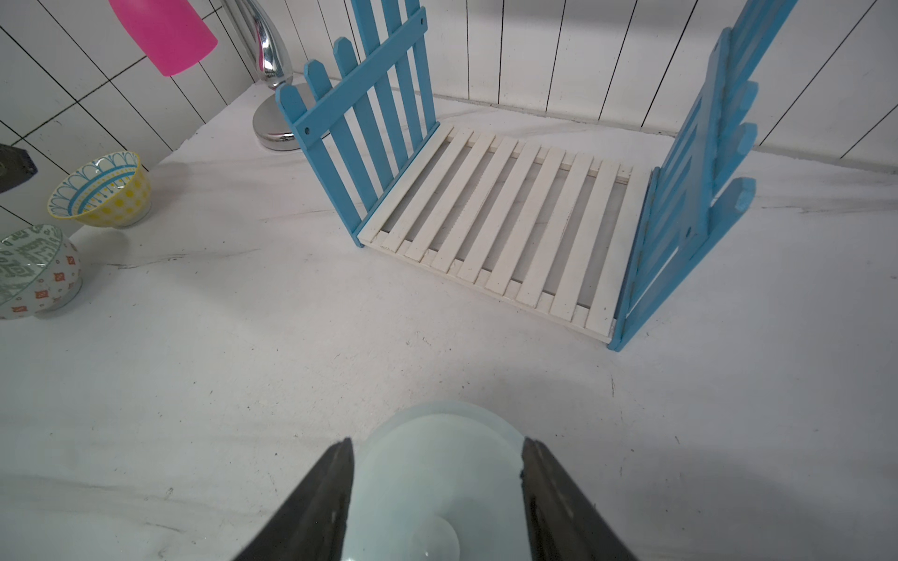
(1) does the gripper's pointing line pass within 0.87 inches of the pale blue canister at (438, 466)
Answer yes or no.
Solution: no
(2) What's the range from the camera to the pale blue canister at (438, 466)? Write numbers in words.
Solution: six inches
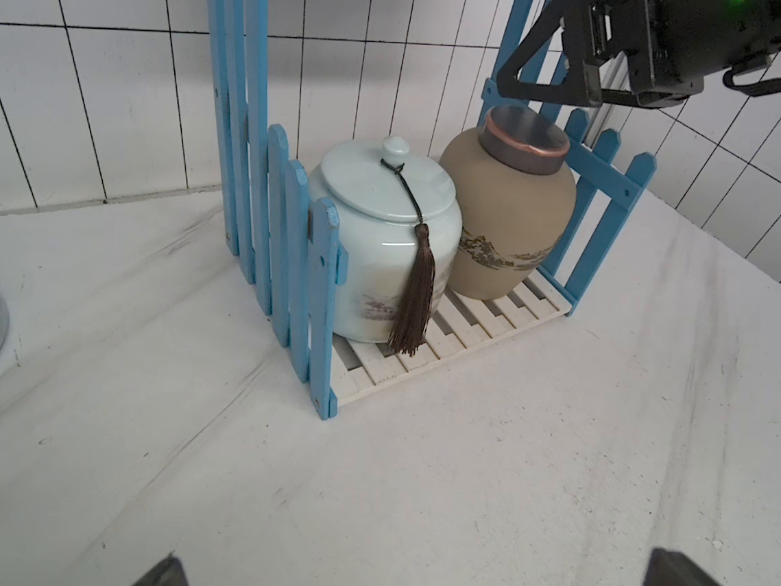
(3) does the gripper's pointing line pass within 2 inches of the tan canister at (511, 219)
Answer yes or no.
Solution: no
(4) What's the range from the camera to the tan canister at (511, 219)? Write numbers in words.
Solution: fourteen inches
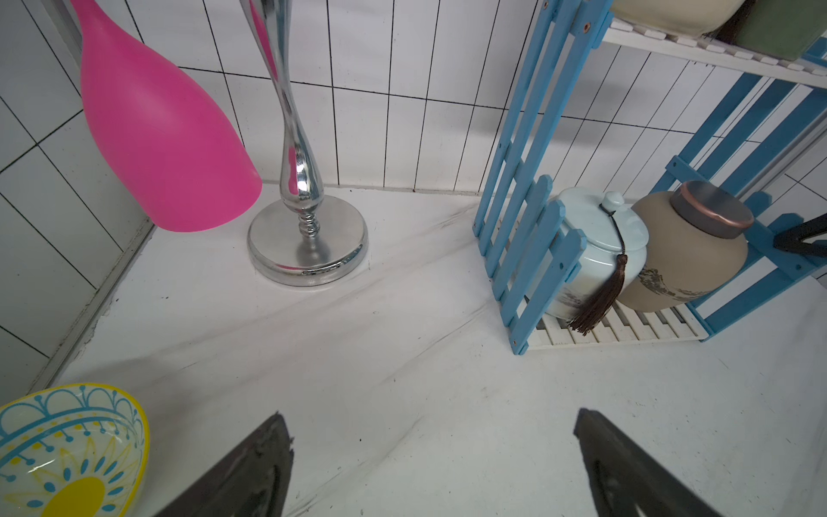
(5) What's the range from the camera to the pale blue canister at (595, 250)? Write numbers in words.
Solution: eleven inches
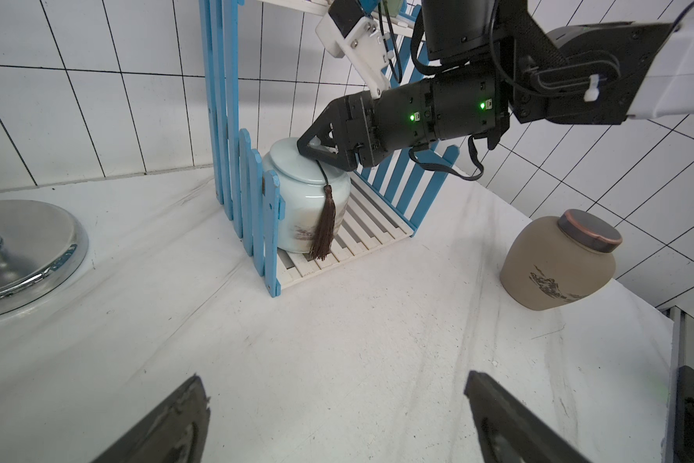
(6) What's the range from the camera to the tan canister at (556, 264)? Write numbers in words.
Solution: fifteen inches
